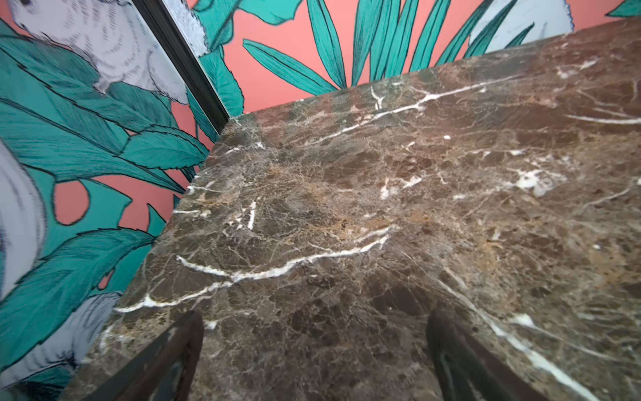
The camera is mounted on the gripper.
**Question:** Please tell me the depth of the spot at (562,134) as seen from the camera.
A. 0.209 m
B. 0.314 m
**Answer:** A

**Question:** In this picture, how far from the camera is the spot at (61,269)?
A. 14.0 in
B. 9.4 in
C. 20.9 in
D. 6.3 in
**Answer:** B

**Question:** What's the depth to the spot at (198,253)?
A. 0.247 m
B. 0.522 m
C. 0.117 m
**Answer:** A

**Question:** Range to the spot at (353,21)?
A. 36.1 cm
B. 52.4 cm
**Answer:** A

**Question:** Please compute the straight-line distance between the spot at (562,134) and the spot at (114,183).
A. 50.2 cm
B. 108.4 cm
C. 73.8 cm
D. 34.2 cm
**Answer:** A

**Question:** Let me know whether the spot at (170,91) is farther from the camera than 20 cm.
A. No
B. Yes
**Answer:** B

